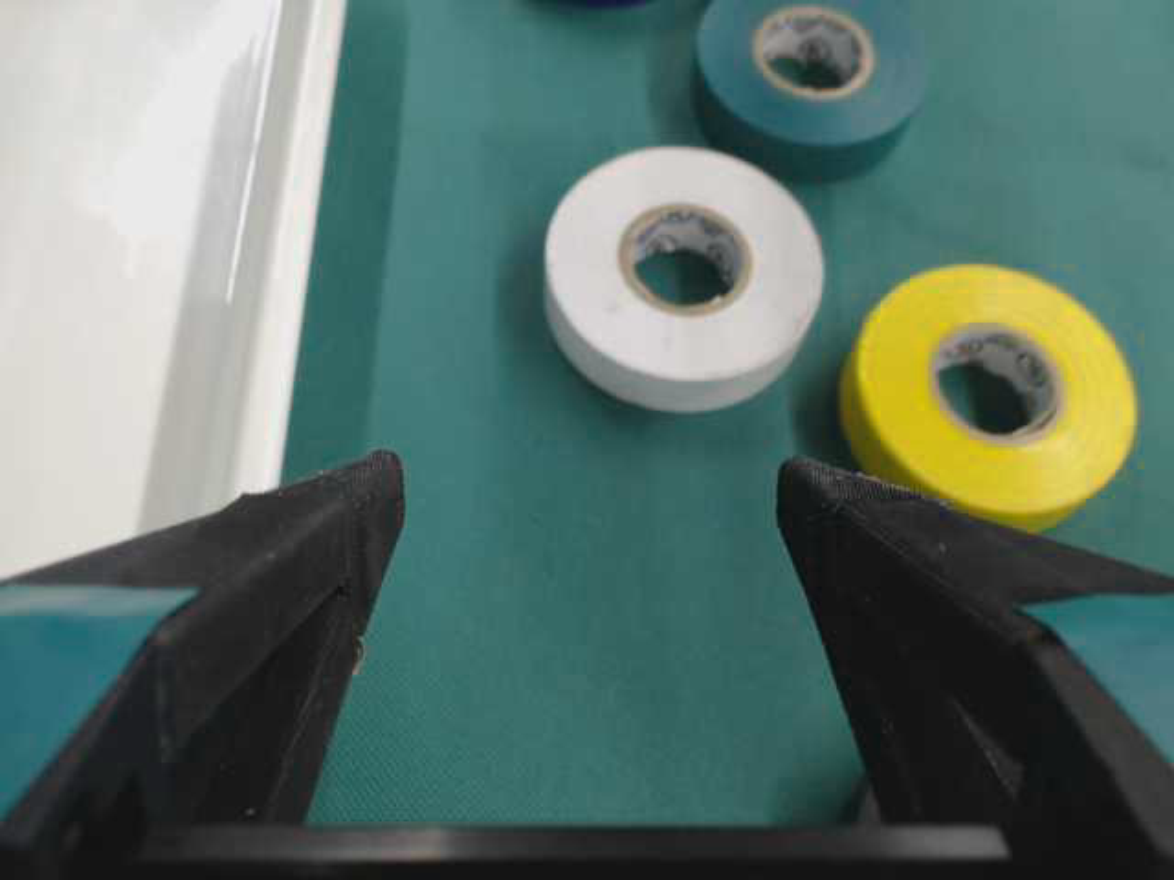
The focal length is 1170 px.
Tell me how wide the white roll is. About 71 millimetres
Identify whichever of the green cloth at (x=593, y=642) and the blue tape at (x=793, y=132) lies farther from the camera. The blue tape
